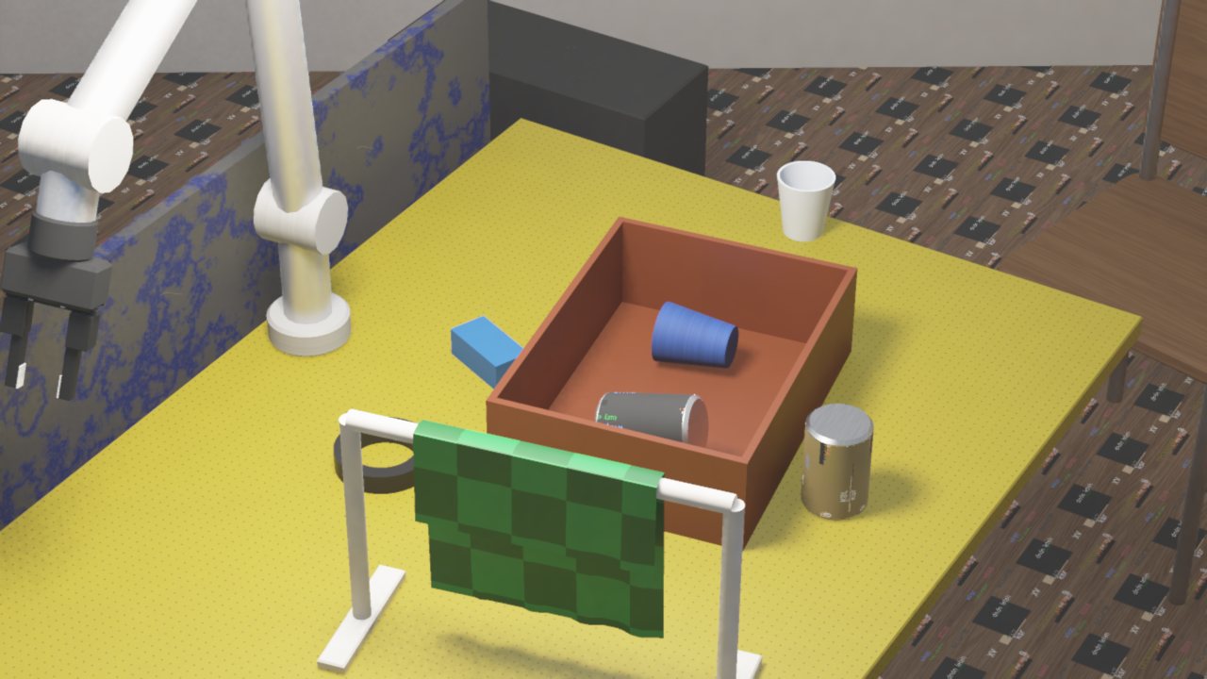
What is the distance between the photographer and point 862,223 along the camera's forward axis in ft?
16.382

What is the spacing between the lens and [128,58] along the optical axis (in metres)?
2.541

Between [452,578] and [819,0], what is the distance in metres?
3.010

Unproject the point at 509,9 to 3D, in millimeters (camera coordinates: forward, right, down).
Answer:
(4754, -174, -610)

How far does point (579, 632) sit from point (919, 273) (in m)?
0.793

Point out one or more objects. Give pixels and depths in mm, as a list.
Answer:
- cup [804,198]: 3223 mm
- can [836,461]: 2764 mm

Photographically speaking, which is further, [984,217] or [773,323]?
[984,217]

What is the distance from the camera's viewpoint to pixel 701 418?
282.1 cm

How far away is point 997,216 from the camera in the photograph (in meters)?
5.018

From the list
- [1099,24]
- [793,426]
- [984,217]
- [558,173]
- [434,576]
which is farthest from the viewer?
[1099,24]

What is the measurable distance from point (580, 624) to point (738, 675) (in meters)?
0.184

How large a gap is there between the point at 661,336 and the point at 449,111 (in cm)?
61.8

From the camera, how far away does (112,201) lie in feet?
16.558

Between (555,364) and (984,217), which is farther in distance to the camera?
(984,217)

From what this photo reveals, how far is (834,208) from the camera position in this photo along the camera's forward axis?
5037 millimetres

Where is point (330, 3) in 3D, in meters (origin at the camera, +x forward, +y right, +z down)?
(5.380, -0.572, -0.704)

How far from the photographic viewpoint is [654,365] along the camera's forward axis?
9.990ft

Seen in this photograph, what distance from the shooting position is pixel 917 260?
3.237 metres
